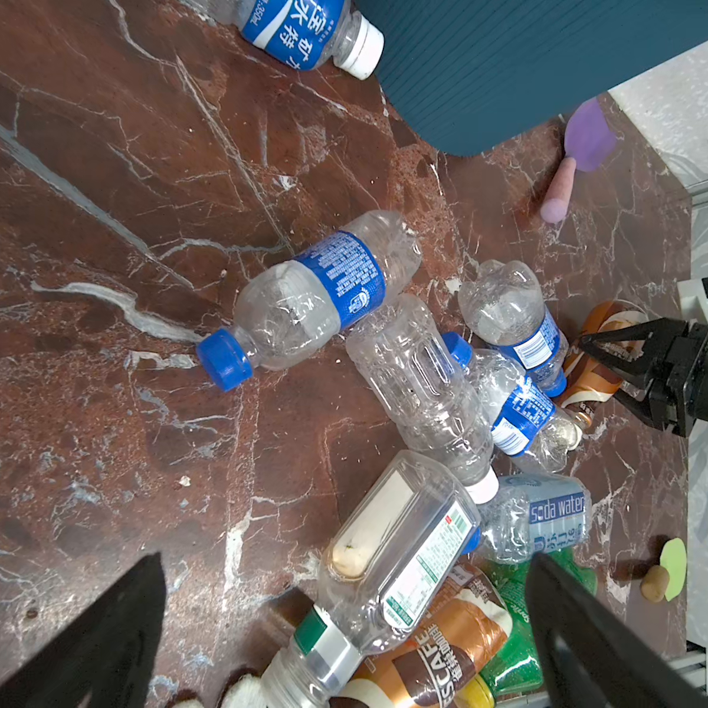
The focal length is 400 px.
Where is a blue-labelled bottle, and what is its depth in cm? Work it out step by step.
Pixel: (320, 291)
Opposite edges: (204, 368), (411, 231)
Size in the image = √((411 - 204)² + (368 - 231)²) = 248 px
Actual size ≈ 15.4 cm
Distance from the camera = focal length · actual size / size in the image = 400 · 15.4 / 248 = 24.8 cm
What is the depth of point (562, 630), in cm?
7.8
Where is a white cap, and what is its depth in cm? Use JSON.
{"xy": [364, 57], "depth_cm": 27.3}
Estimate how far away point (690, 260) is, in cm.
68.9
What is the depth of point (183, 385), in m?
0.234
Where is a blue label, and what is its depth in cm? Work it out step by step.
Pixel: (340, 261)
Opposite edges: (323, 241), (369, 311)
Size in the image = √((369 - 323)² + (311 - 241)²) = 84 px
Actual size ≈ 4.9 cm
Distance from the camera = focal length · actual size / size in the image = 400 · 4.9 / 84 = 23.3 cm
